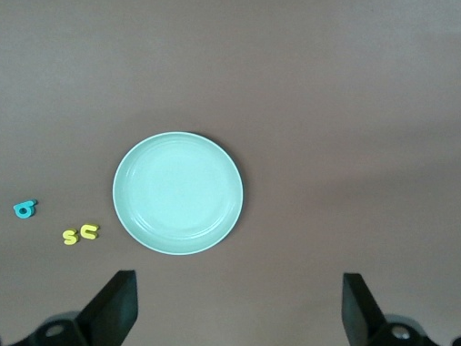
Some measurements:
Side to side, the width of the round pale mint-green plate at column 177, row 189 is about 19.7 cm.
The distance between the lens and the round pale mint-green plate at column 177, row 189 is 56.3 cm.
